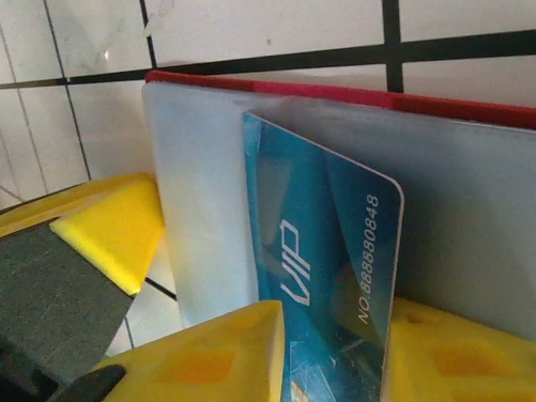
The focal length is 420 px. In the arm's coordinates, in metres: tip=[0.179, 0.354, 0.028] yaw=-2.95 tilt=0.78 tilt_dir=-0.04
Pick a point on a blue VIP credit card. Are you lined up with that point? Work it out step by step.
Blue VIP credit card: at (320, 226)
Spot straight below the gripper: (328, 321)
Offset right in the image: about 0.001 m
Offset up in the image: about 0.024 m
Image right, in the arm's axes = (cos(yaw), sin(yaw)) = (cos(-2.95), sin(-2.95)) = (-0.982, -0.190)
Image up, in the arm's axes = (-sin(yaw), cos(yaw)) = (0.190, -0.982)
Move = offset right * image right + offset up * image up = 0.001 * (-0.982, -0.190) + 0.024 * (0.190, -0.982) = (0.004, -0.024) m
Target = tip + move = (0.179, 0.354) + (0.004, -0.024) = (0.183, 0.330) m
Length of the move = sqrt(0.004^2 + (-0.024)^2) = 0.024 m
Lined up (within 0.02 m)? 0.024 >= 0.02, so no
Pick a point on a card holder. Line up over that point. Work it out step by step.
Card holder: at (512, 113)
Spot straight below the gripper: (328, 321)
Offset right in the image: about 0.029 m
Offset up in the image: about 0.047 m
Image right, in the arm's axes = (cos(yaw), sin(yaw)) = (cos(-2.95), sin(-2.95)) = (-0.982, -0.190)
Image up, in the arm's axes = (-sin(yaw), cos(yaw)) = (0.190, -0.982)
Move = offset right * image right + offset up * image up = 0.029 * (-0.982, -0.190) + 0.047 * (0.190, -0.982) = (-0.020, -0.052) m
Target = tip + move = (0.179, 0.354) + (-0.020, -0.052) = (0.159, 0.302) m
Length of the move = sqrt((-0.020)^2 + (-0.052)^2) = 0.056 m
Lined up before the move (within 0.02 m)? 0.056 >= 0.02, so no
